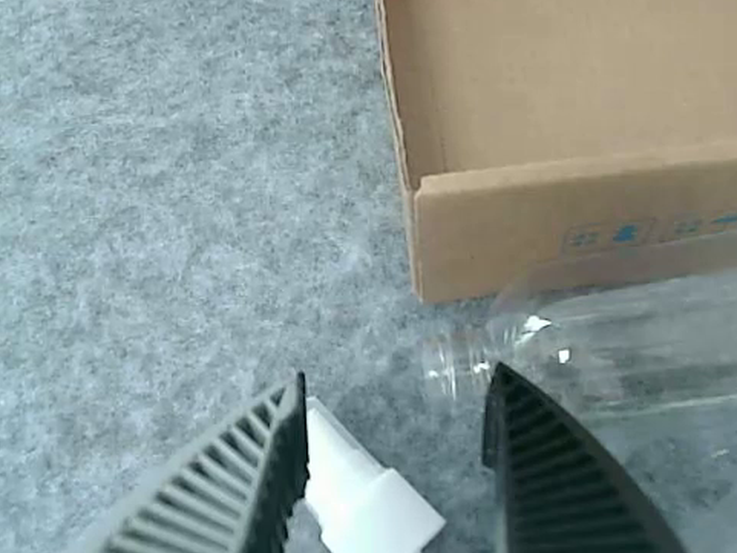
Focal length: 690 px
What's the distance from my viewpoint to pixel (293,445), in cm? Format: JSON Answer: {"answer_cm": 11.1}
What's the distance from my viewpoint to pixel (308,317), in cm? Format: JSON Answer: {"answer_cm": 20.8}
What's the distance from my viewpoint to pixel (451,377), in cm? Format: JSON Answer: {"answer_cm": 19.6}
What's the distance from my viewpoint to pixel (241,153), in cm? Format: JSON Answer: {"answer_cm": 23.3}
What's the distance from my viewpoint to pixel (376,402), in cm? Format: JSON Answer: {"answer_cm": 19.6}
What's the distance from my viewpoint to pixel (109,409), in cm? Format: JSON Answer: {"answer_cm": 20.7}
